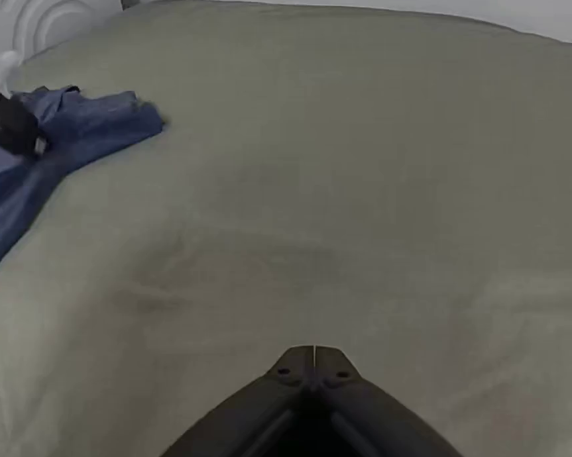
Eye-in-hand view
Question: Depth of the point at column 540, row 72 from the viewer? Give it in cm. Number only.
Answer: 50.0

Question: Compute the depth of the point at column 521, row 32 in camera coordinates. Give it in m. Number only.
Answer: 0.676

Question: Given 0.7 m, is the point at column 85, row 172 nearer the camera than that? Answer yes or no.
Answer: Yes.

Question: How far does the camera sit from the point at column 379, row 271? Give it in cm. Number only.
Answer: 27.4

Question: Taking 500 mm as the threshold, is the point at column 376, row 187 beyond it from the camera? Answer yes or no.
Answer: No.

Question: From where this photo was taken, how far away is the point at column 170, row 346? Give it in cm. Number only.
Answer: 25.2

